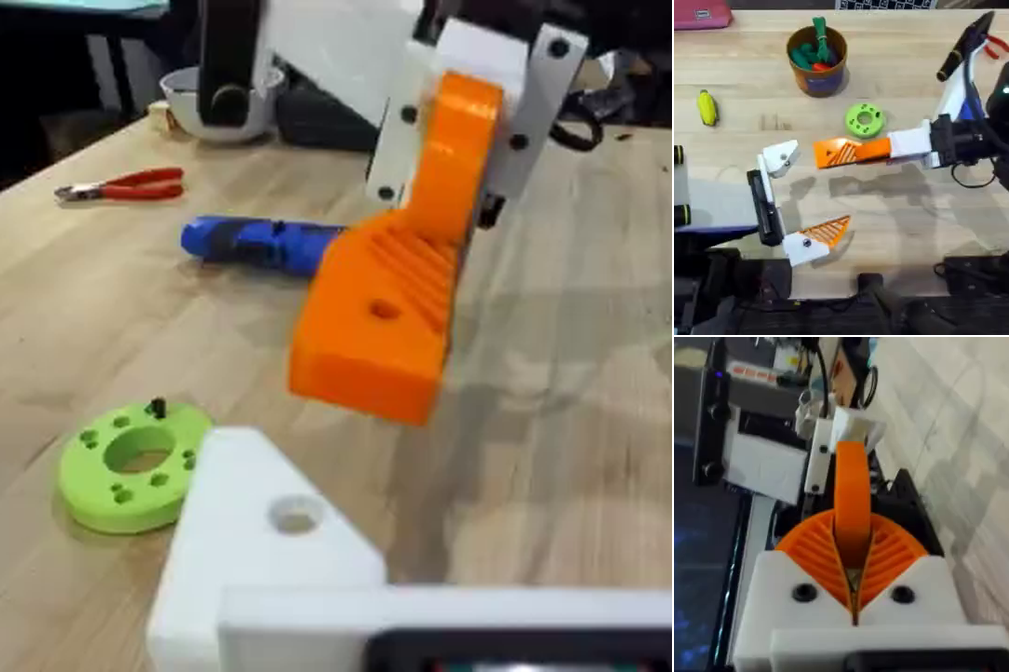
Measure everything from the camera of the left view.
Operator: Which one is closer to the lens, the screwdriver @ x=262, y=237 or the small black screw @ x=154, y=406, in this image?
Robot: the small black screw
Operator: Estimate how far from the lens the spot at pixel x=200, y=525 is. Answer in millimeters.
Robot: 125 mm
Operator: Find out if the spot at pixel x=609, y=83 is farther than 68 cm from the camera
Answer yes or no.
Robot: yes
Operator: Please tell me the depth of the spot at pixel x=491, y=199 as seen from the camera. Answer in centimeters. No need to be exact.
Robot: 30 cm
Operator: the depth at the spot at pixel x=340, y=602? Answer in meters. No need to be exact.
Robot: 0.10 m
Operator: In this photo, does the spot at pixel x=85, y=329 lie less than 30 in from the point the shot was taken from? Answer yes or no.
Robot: yes
